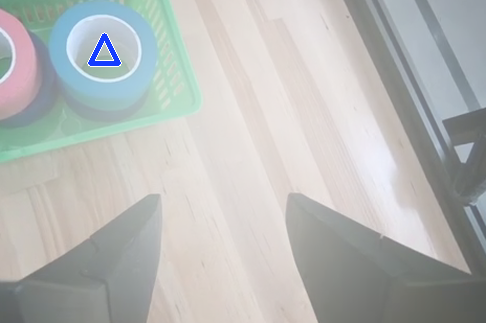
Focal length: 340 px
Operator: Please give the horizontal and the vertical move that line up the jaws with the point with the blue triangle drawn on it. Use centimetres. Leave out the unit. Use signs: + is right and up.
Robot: [-7.3, 3.9]
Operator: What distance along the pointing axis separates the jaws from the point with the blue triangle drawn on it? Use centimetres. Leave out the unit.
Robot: 14.1
